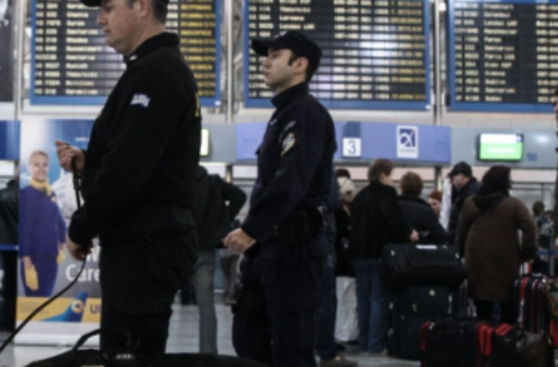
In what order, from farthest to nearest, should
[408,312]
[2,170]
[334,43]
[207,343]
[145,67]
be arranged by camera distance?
[2,170]
[334,43]
[408,312]
[207,343]
[145,67]

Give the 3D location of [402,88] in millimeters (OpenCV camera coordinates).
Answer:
(1276, -1005, 9201)

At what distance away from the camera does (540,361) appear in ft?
23.1

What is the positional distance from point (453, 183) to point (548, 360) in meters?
2.48

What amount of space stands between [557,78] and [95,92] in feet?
16.0

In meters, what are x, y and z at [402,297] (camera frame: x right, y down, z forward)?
(1.08, 1.03, 7.71)

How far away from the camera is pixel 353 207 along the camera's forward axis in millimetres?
7907

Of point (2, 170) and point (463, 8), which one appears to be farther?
point (2, 170)

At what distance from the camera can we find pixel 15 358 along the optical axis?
6644mm

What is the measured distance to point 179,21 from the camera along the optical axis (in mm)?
8702

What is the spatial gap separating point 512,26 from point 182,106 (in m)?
7.49

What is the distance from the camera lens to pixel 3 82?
826 centimetres

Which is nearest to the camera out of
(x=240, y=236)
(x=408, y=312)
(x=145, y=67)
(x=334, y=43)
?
(x=145, y=67)

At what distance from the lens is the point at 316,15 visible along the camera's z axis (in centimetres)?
907

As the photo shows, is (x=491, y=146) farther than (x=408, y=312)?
Yes

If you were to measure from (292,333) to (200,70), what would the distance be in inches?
224

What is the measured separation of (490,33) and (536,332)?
3.39 m

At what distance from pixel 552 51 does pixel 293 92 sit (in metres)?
6.60

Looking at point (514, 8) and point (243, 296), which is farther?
point (514, 8)

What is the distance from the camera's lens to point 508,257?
7435mm

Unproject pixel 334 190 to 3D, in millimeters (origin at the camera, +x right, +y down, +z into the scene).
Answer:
(413, 60, 6661)

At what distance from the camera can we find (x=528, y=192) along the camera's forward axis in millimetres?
17661

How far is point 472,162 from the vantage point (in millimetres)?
13026
